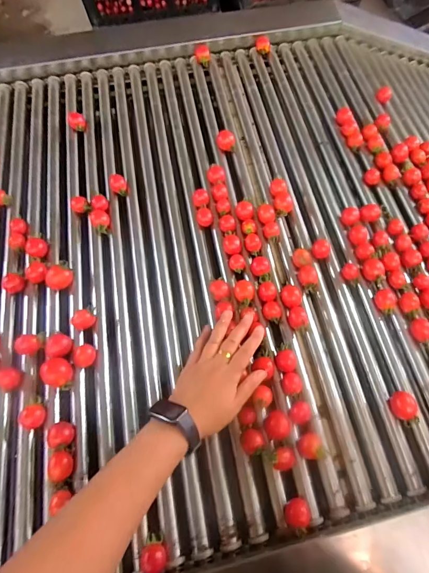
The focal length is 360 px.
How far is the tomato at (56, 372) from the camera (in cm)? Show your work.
Edges: (39, 372), (74, 372)
True span ≈ 4.5 cm
Span in the image = 74 - 39 = 35 px
Depth = focal length · true span / span in the image = 360 · 4.5 / 35 = 46.3 cm
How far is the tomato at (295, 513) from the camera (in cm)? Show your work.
Edges: (299, 497), (299, 533)
True span ≈ 4.1 cm
Span in the image = 533 - 497 = 36 px
Depth = focal length · true span / span in the image = 360 · 4.1 / 36 = 41.0 cm
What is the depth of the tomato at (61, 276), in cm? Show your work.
Edges: (44, 278), (73, 278)
True span ≈ 4.3 cm
Span in the image = 73 - 44 = 29 px
Depth = focal length · true span / span in the image = 360 · 4.3 / 29 = 53.4 cm
